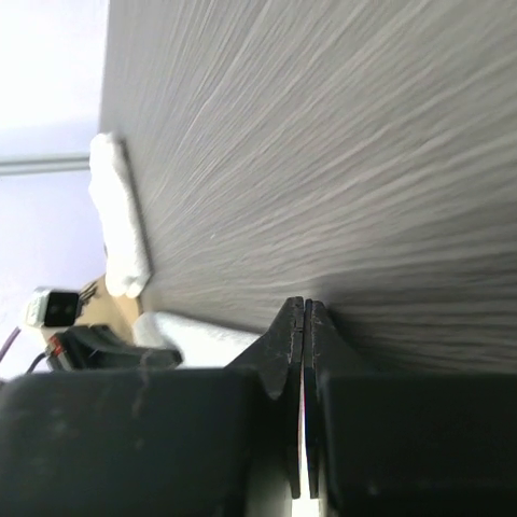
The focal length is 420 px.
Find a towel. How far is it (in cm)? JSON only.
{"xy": [129, 274], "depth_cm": 49.1}
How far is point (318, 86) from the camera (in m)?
0.129
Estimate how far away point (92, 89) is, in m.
0.586
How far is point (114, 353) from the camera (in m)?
0.417
